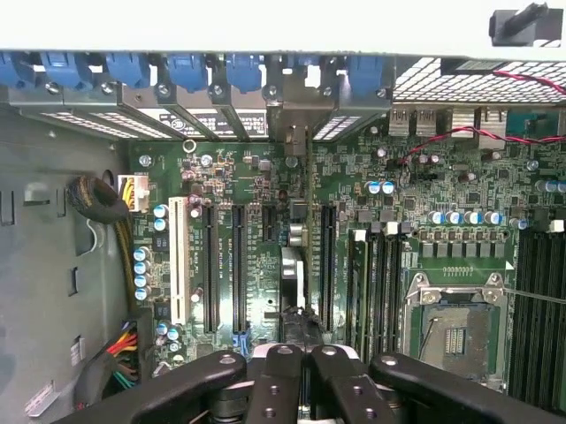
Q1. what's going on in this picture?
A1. a black gripper is reaching into an open computer case with a circuit board full of slots, capacitors and connectors.

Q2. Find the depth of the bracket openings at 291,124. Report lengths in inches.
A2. 6.7 inches.

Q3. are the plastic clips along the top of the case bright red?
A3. no, they're blue

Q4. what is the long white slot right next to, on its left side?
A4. a column of small round capacitors

